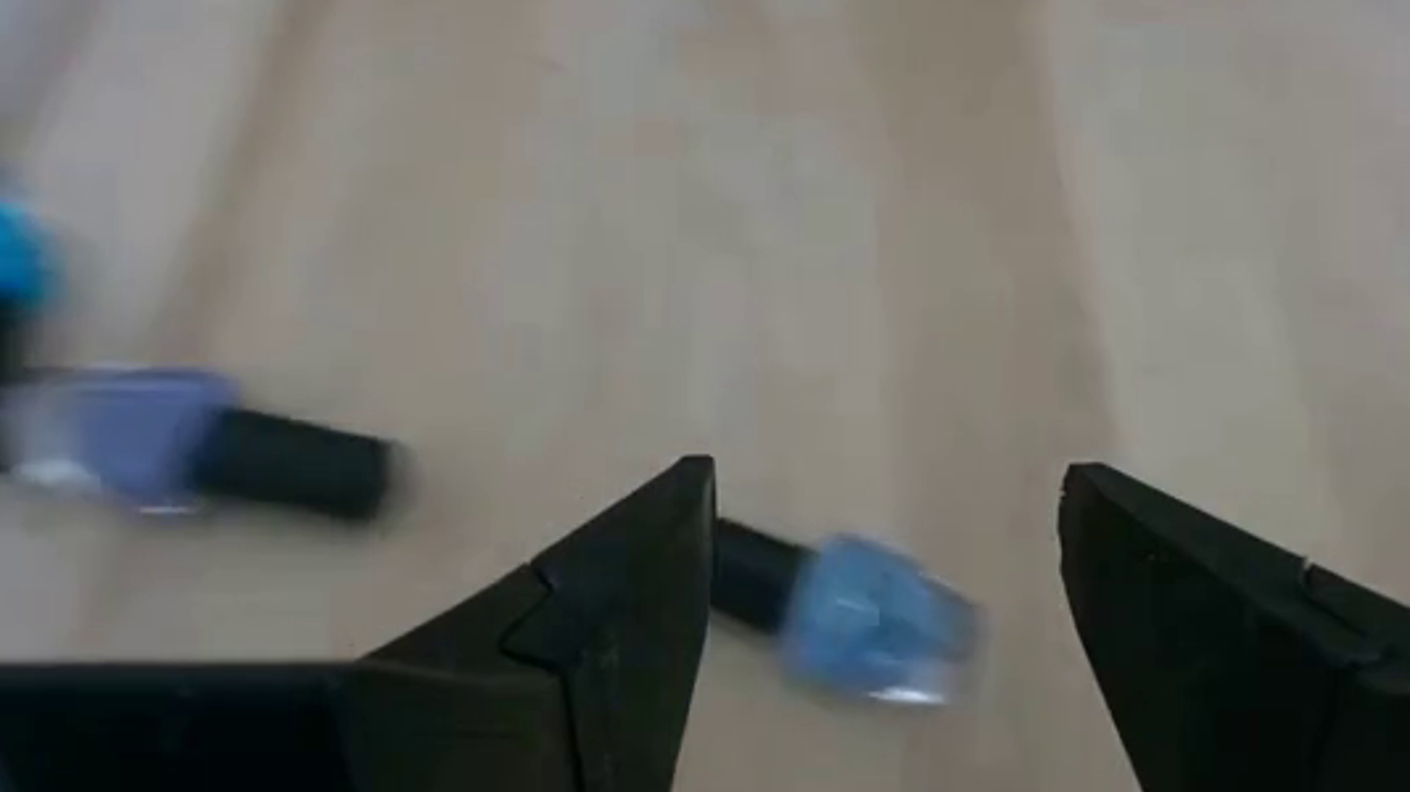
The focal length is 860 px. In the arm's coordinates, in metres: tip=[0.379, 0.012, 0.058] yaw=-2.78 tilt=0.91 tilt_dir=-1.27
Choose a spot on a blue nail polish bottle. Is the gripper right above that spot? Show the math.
Blue nail polish bottle: at (875, 627)
Going straight down, the gripper lands at: (842, 576)
Error right in the picture ≈ 0.005 m
Error up in the picture ≈ -0.008 m
Picture right, in the arm's axes = (cos(yaw), sin(yaw)) = (cos(-2.78), sin(-2.78)) = (-0.935, -0.354)
Picture up, in the arm's axes = (-sin(yaw), cos(yaw)) = (0.354, -0.935)
Move = error right · picture right + error up · picture up = 0.005 · (-0.935, -0.354) + (-0.008) · (0.354, -0.935) = (-0.008, 0.006) m
Goal = tip + move = (0.379, 0.012) + (-0.008, 0.006) = (0.371, 0.018) m
Distance to move = √((-0.008)² + 0.006²) = 0.010 m
Lined up (within 0.02 m)? 0.010 < 0.02, so yes
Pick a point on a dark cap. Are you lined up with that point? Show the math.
Dark cap: at (281, 460)
Going straight down, the gripper lands at: (842, 576)
Error right in the picture ≈ -0.097 m
Error up in the picture ≈ 0.017 m
Picture right, in the arm's axes = (cos(yaw), sin(yaw)) = (cos(-2.78), sin(-2.78)) = (-0.935, -0.354)
Picture up, in the arm's axes = (-sin(yaw), cos(yaw)) = (0.354, -0.935)
Move = error right · picture right + error up · picture up = -0.097 · (-0.935, -0.354) + 0.017 · (0.354, -0.935) = (0.097, 0.018) m
Goal = tip + move = (0.379, 0.012) + (0.097, 0.018) = (0.476, 0.030) m
Distance to move = √(0.097² + 0.018²) = 0.099 m
Lined up (within 0.02 m)? 0.099 ≥ 0.02, so no
